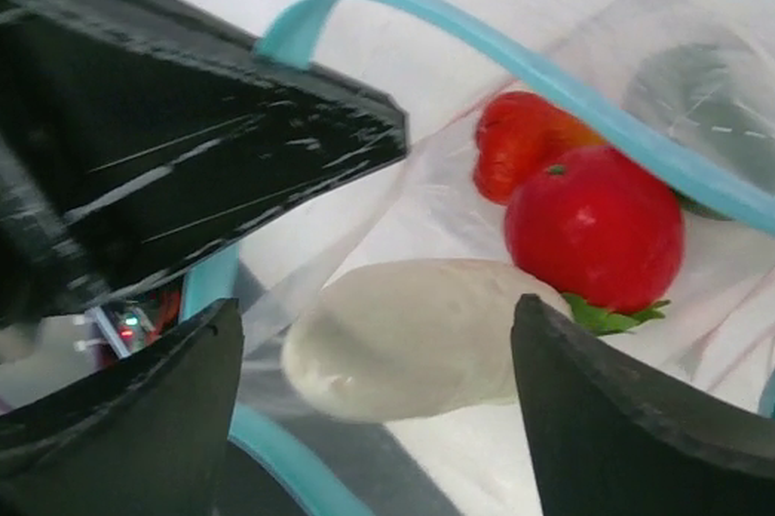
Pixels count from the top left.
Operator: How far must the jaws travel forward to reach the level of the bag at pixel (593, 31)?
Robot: That'd be 235mm.
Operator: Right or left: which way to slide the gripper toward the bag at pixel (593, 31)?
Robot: I'm going with right.
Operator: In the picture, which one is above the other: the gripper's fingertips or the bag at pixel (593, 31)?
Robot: In the picture, the bag at pixel (593, 31) is above the gripper's fingertips.
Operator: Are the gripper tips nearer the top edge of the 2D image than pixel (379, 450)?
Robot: Yes.
